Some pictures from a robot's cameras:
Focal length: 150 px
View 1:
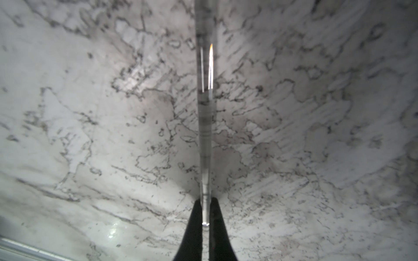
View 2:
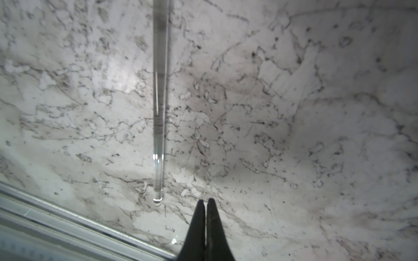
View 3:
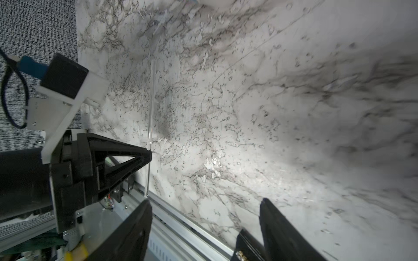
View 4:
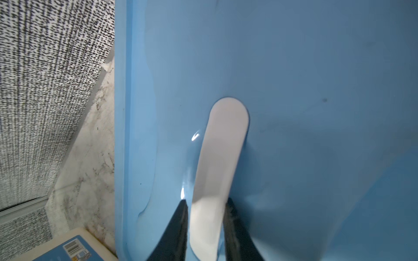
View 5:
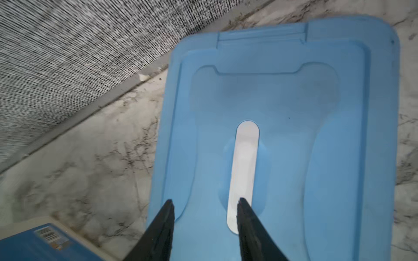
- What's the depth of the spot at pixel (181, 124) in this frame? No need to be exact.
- 20 cm
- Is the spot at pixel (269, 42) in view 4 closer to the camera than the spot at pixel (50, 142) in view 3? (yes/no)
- yes
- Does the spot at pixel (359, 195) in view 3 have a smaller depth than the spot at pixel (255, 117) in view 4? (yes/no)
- no
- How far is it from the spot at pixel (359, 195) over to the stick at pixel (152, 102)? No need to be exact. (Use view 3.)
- 29 cm
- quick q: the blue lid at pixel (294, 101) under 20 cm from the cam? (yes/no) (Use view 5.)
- yes
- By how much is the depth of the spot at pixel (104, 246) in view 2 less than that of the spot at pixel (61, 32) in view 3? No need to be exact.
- 40 cm
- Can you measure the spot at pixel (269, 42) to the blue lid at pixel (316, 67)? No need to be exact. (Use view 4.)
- 2 cm
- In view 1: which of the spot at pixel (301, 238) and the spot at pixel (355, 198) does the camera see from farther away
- the spot at pixel (301, 238)
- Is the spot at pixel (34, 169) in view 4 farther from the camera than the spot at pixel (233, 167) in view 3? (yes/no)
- yes
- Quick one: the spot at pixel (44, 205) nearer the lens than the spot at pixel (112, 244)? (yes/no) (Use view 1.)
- yes
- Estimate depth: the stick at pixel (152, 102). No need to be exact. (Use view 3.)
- 28 cm
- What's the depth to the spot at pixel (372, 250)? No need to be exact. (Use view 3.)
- 12 cm
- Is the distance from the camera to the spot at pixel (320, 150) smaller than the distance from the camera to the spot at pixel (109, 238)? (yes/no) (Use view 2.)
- yes
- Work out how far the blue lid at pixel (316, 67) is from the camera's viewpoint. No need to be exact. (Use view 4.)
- 6 cm
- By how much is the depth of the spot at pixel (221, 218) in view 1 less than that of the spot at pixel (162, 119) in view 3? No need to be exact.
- 20 cm
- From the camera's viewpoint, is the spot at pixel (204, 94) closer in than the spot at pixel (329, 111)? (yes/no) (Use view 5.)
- no
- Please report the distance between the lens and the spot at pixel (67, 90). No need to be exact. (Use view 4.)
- 23 cm
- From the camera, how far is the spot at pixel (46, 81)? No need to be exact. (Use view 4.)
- 21 cm
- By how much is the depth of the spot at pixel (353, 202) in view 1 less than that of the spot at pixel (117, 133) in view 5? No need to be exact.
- 15 cm
